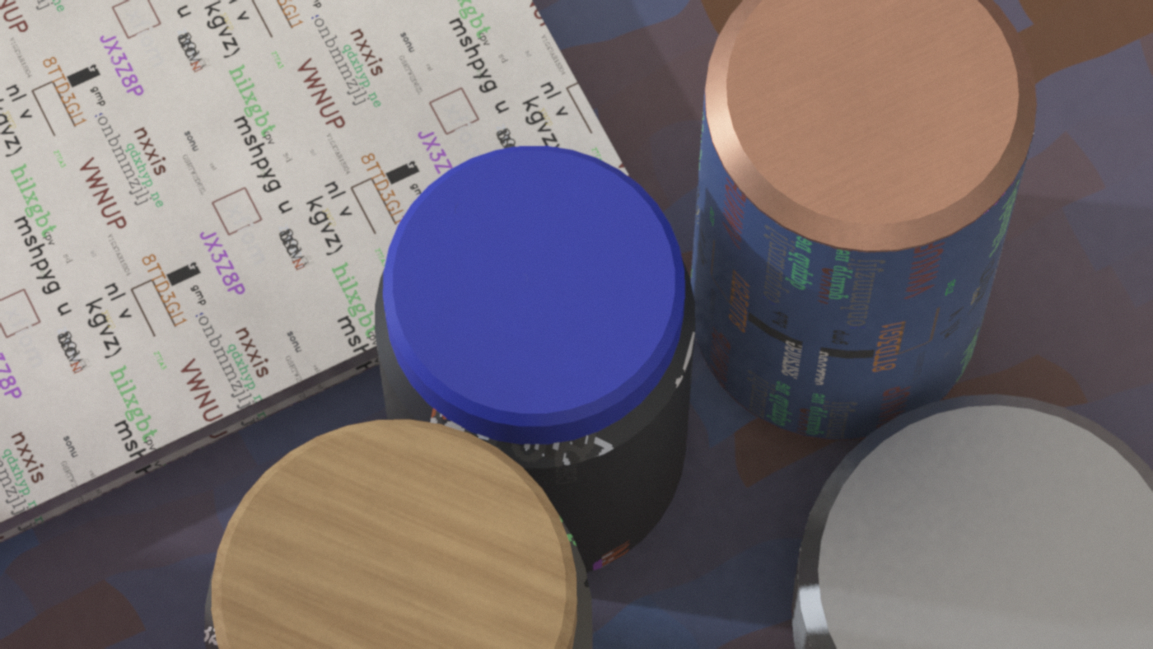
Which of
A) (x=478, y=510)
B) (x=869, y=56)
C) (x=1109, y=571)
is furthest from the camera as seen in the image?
(x=1109, y=571)

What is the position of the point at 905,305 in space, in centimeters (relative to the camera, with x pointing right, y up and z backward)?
(6.7, 0.4, -78.4)

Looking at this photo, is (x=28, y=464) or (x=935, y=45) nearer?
(x=935, y=45)

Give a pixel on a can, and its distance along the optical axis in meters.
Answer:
[854,203], 0.752 meters

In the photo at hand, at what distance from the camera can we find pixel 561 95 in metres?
0.881

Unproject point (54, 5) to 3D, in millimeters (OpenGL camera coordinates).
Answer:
(-121, 74, -889)

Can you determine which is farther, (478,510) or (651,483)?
(651,483)

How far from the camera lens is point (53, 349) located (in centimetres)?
85.9

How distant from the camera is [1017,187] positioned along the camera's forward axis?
0.773m

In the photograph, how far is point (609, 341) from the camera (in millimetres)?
762

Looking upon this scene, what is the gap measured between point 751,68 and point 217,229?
160 mm

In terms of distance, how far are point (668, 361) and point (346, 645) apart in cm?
10.5

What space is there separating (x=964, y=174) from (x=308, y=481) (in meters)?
0.145

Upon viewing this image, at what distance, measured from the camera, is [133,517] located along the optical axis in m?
0.858

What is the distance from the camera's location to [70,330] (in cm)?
86.0

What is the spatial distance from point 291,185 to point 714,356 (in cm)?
10.5

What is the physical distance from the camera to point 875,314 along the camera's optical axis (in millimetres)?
786

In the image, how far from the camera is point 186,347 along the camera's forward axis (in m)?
0.859
